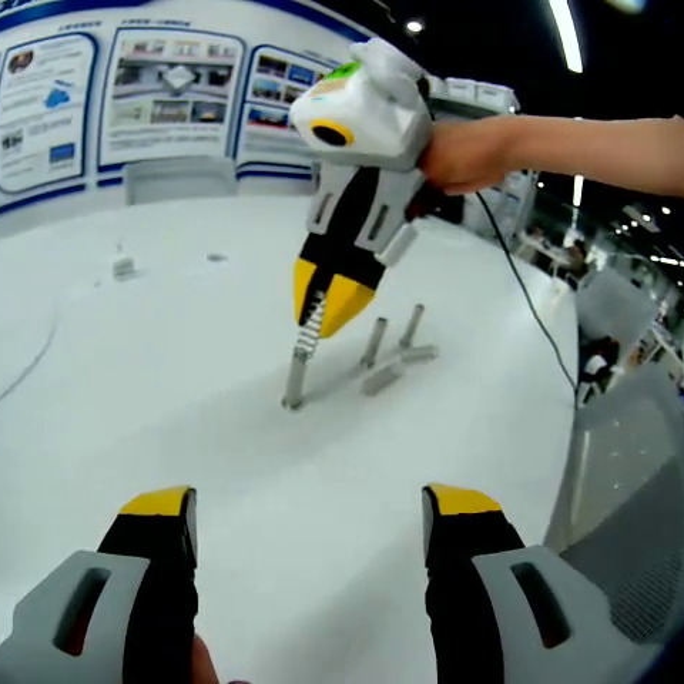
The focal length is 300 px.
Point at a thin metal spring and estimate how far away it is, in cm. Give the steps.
Position in the image: (309, 331)
Edges: (302, 357), (320, 293)
Size in the image = √((320 - 302)² + (357 - 293)²) = 66 px
Real size ≈ 4.9 cm
Depth = focal length · real size / size in the image = 300 · 4.9 / 66 = 22.3 cm
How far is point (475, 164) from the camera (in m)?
0.160
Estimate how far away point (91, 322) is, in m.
0.298
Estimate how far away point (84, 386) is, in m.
0.225
